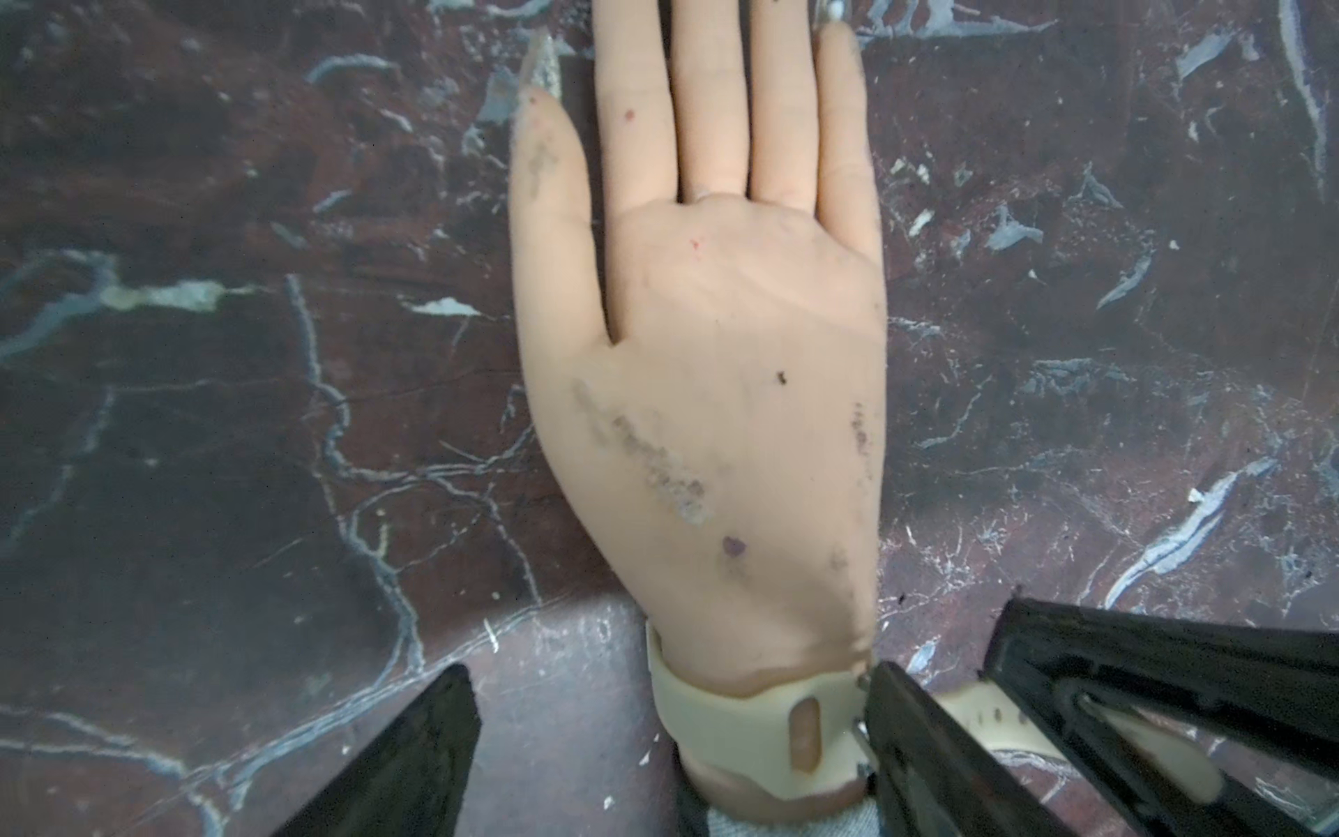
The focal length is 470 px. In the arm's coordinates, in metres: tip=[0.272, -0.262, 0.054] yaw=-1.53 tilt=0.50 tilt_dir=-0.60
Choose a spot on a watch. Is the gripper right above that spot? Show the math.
Watch: at (734, 733)
Spot straight below the gripper: (657, 661)
Error right in the image ~ 0.014 m
Error up in the image ~ -0.012 m
Image right, in the arm's axes = (cos(yaw), sin(yaw)) = (cos(-1.53), sin(-1.53)) = (0.041, -0.999)
Image up, in the arm's axes = (-sin(yaw), cos(yaw)) = (0.999, 0.041)
Move = error right * image right + error up * image up = 0.014 * (0.041, -0.999) + (-0.012) * (0.999, 0.041) = (-0.011, -0.014) m
Target = tip + move = (0.272, -0.262) + (-0.011, -0.014) = (0.261, -0.276) m
Length of the move = sqrt((-0.011)**2 + (-0.014)**2) = 0.018 m
Lined up (within 0.02 m)? 0.018 < 0.02, so yes
